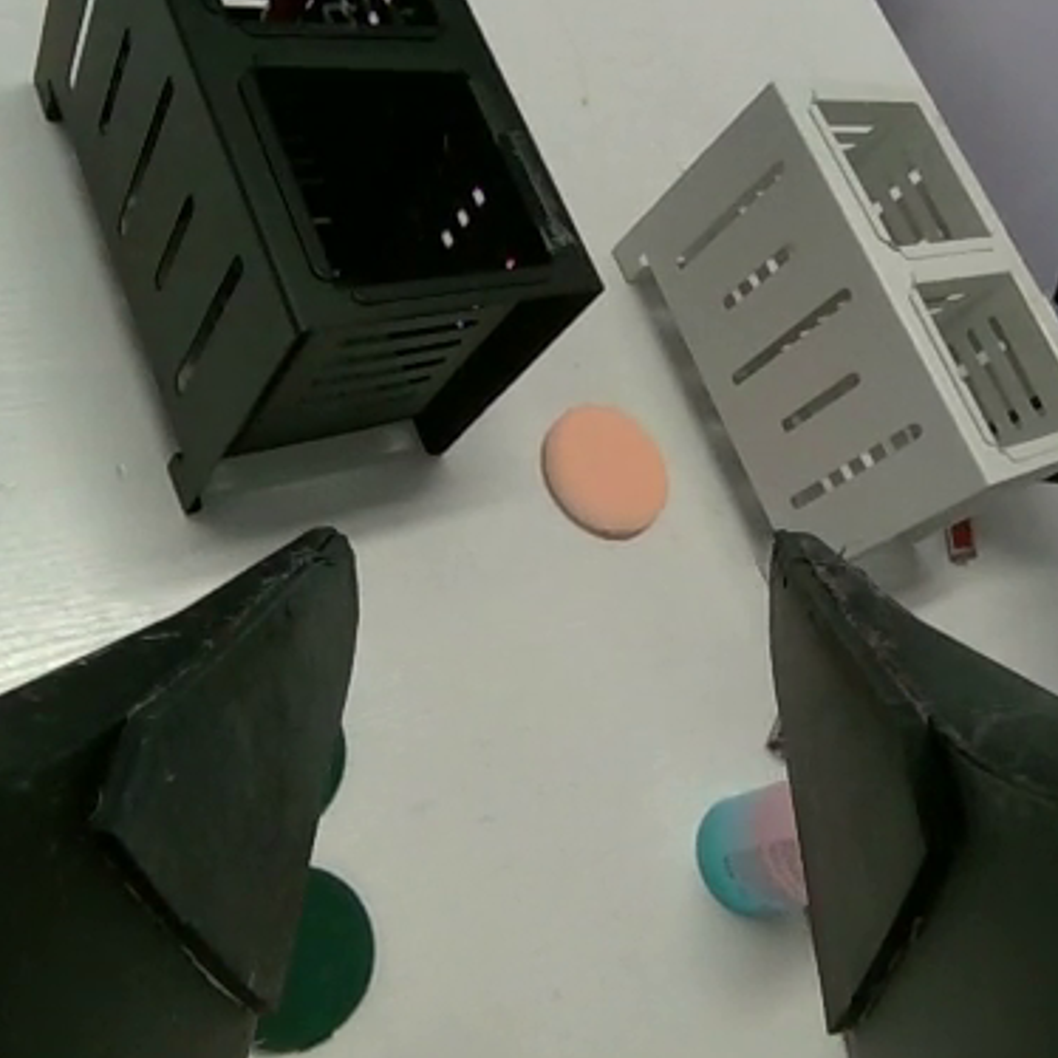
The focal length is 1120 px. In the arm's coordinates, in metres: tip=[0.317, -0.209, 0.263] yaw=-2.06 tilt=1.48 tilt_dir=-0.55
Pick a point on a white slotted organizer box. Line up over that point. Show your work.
White slotted organizer box: at (892, 374)
Going straight down, the gripper lands at: (148, 880)
Gap right in the image ≈ 0.219 m
Gap up in the image ≈ 0.191 m
Image right, in the arm's axes = (cos(yaw), sin(yaw)) = (cos(-2.06), sin(-2.06)) = (-0.470, -0.883)
Image up, in the arm's axes = (-sin(yaw), cos(yaw)) = (0.883, -0.470)
Move = gap right × image right + gap up × image up = 0.219 × (-0.470, -0.883) + 0.191 × (0.883, -0.470) = (0.066, -0.283) m
Target = tip + move = (0.317, -0.209) + (0.066, -0.283) = (0.383, -0.492) m
Length of the move = √(0.066² + (-0.283)²) = 0.291 m
Already lined up (within 0.02 m)? 0.291 ≥ 0.02, so no
